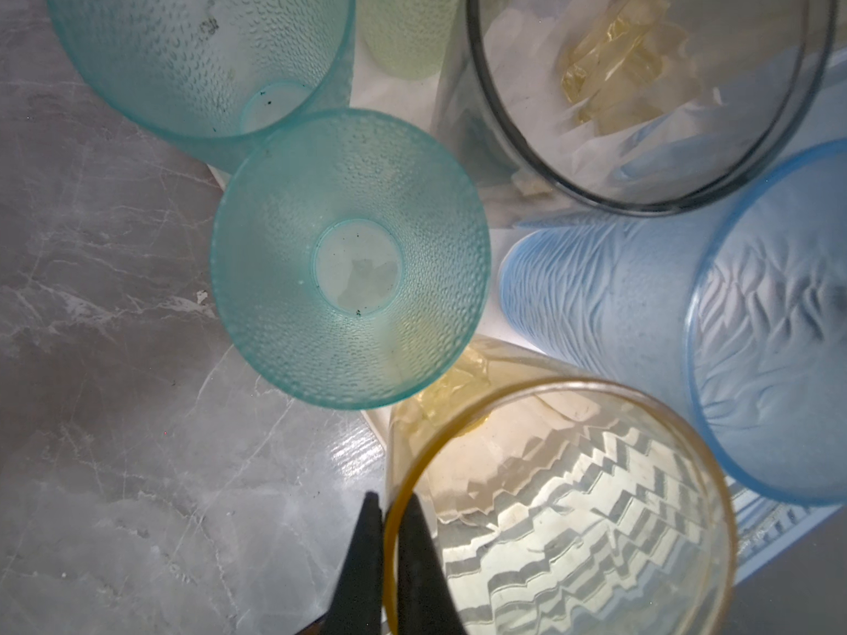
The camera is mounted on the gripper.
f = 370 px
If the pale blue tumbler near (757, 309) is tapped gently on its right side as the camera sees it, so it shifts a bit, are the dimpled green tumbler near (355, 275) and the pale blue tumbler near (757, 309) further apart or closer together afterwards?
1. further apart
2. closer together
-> 2.
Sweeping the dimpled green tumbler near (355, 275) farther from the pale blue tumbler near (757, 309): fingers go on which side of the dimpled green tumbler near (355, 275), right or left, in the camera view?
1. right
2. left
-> 1.
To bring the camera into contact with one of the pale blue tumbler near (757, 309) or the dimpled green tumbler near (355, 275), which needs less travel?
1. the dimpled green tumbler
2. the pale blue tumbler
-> 2.
